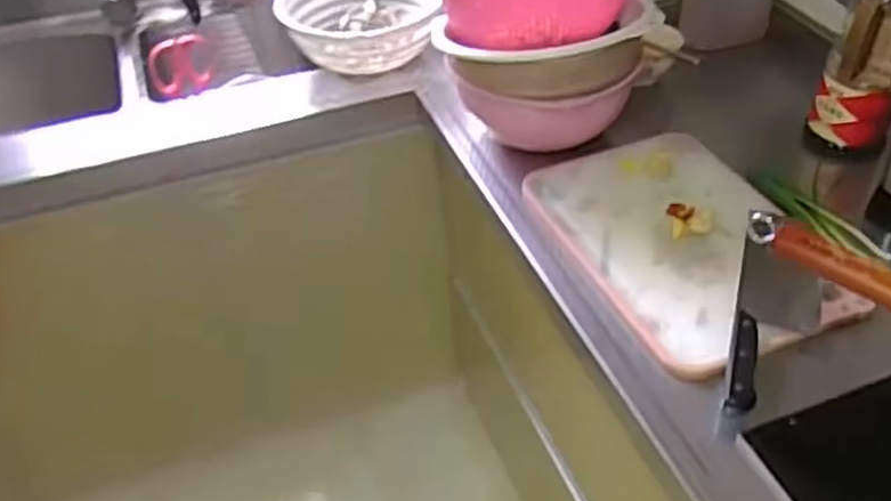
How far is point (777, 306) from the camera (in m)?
0.798
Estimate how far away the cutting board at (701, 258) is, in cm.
92.3
